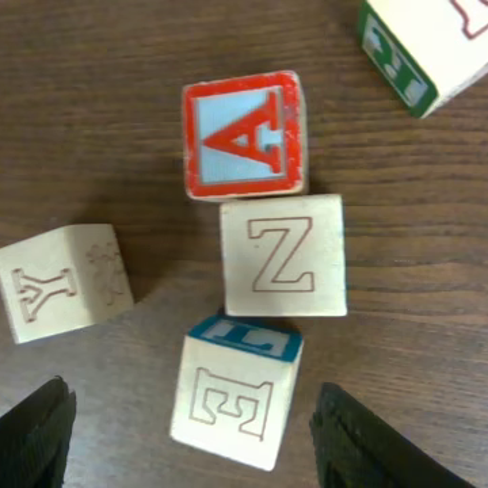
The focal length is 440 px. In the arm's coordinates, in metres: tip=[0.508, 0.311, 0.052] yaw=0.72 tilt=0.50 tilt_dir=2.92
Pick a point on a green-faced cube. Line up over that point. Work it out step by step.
Green-faced cube: at (438, 39)
Where the gripper would land: (218, 369)
Error right in the image ≈ 0.051 m
Error up in the image ≈ 0.081 m
Image right, in the arm's axes = (cos(yaw), sin(yaw)) = (cos(0.72), sin(0.72)) = (0.752, 0.659)
Image up, in the arm's axes = (-sin(yaw), cos(yaw)) = (-0.659, 0.752)
Move = error right × image right + error up × image up = 0.051 × (0.752, 0.659) + 0.081 × (-0.659, 0.752) = (-0.015, 0.095) m
Goal = tip + move = (0.508, 0.311) + (-0.015, 0.095) = (0.493, 0.406) m
Distance to move = √((-0.015)² + 0.095²) = 0.096 m
Already lined up (within 0.02 m)? 0.096 ≥ 0.02, so no
